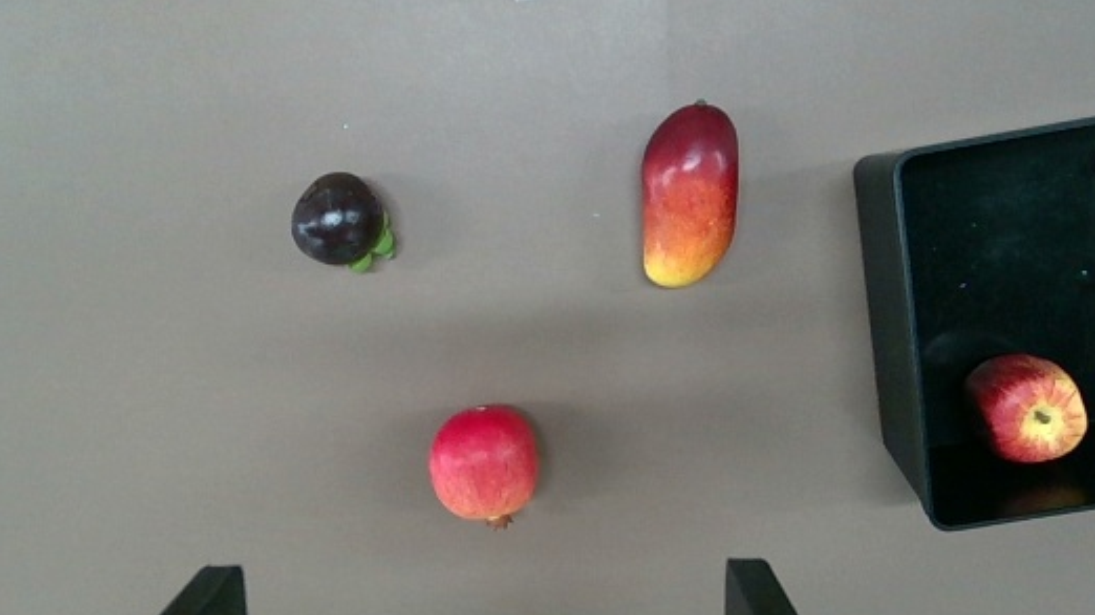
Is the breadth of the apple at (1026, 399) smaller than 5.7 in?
yes
